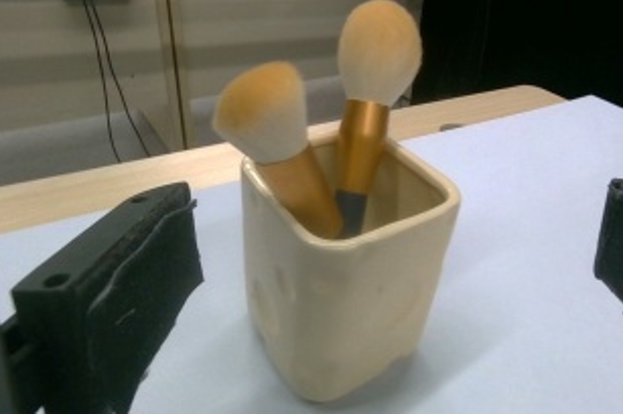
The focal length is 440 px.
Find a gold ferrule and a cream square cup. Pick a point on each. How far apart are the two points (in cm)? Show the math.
Gold ferrule: at (364, 130), depth ~ 21.3 cm
Cream square cup: at (339, 293), depth ~ 17.1 cm
Difference across the image ~ 6.8 cm
Depth difference = 21.3 - 17.1 = 4.2 cm
Total distance = sqrt(difference across the image**2 + depth difference**2) = sqrt(6.8**2 + 4.2**2) = 8.0 cm
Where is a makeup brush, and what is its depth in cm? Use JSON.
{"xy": [258, 118], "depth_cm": 14.0}
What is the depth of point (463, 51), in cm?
146.2
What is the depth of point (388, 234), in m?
0.169
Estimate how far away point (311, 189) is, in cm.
17.0
